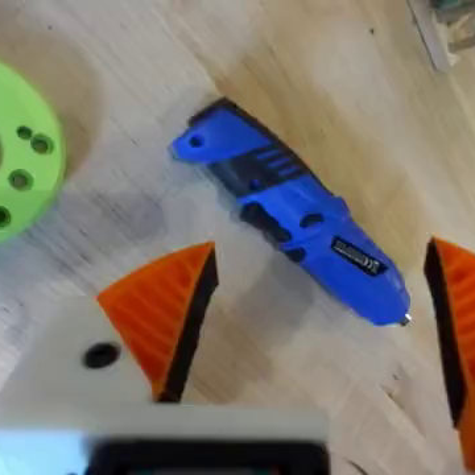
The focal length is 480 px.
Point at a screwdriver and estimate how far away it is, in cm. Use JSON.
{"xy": [293, 217], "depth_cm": 28.5}
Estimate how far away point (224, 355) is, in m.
0.31
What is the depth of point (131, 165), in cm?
26.6
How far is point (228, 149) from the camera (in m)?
0.26
